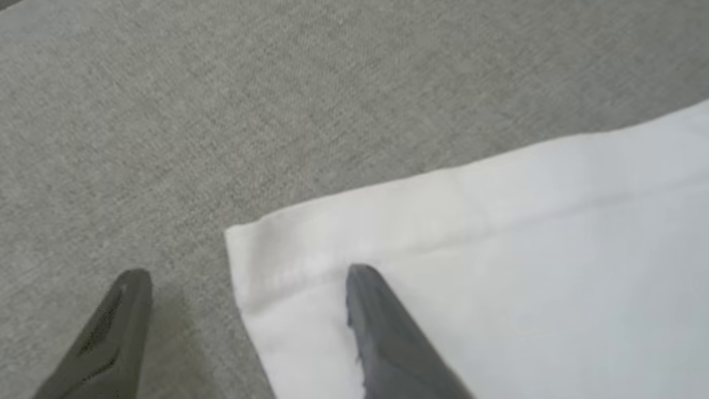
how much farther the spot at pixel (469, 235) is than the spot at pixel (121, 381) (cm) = 4.5
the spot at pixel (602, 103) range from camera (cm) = 14.1
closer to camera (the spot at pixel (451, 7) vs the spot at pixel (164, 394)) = spot at pixel (164, 394)
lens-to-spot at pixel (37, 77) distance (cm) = 12.3
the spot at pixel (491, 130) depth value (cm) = 13.2
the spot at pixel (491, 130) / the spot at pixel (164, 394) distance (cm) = 9.6
